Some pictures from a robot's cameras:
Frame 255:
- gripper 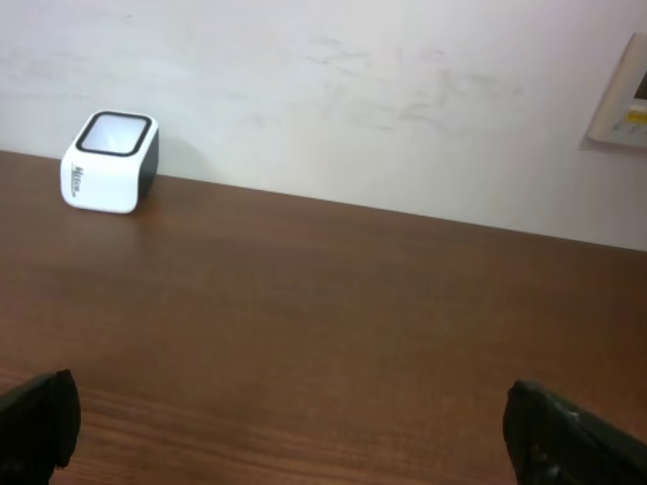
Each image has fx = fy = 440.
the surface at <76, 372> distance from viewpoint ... 29.4 centimetres
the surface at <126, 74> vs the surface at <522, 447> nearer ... The surface at <522, 447>
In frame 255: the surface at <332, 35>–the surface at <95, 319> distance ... 41.7 centimetres
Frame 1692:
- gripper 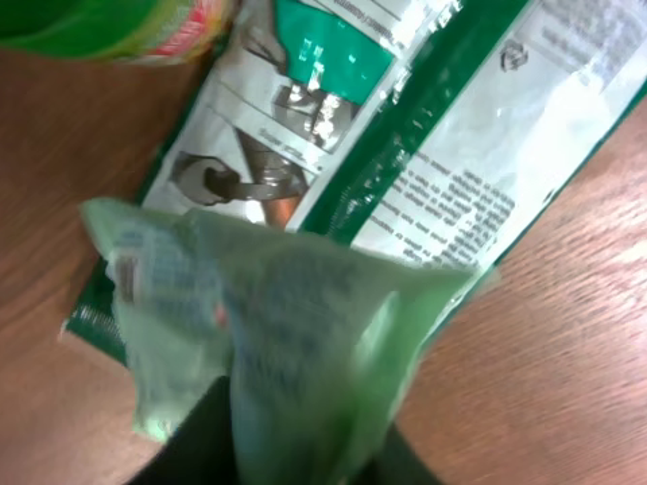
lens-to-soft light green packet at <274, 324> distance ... 7.9 centimetres
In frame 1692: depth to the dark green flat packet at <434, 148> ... 15.7 centimetres
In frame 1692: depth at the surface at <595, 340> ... 19.0 centimetres
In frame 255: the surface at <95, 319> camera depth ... 34.2 centimetres
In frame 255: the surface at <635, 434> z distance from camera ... 34.9 centimetres
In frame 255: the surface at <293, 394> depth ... 31.7 centimetres
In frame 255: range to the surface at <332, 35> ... 53.2 centimetres
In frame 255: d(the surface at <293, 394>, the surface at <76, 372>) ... 15.6 centimetres
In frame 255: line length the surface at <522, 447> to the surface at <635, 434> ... 33.6 centimetres
